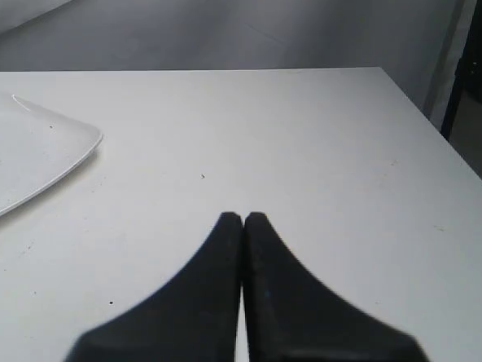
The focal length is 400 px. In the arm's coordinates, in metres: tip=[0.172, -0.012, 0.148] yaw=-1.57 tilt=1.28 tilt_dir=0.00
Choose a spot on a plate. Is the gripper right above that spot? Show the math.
Plate: at (27, 154)
Spot straight below the gripper: below the picture
Offset right in the picture ≈ -0.230 m
Offset up in the picture ≈ 0.279 m
Picture right, in the arm's axes = (cos(yaw), sin(yaw)) = (cos(-1.57), sin(-1.57)) = (0.001, -1.000)
Picture up, in the arm's axes = (-sin(yaw), cos(yaw)) = (1.000, 0.001)
Move = offset right * picture right + offset up * picture up = -0.230 * (0.001, -1.000) + 0.279 * (1.000, 0.001) = (0.279, 0.230) m
Target = tip + move = (0.172, -0.012) + (0.279, 0.230) = (0.451, 0.218) m
Distance to move = sqrt(0.279^2 + 0.230^2) = 0.362 m
Lined up (within 0.02 m)? 0.362 >= 0.02, so no
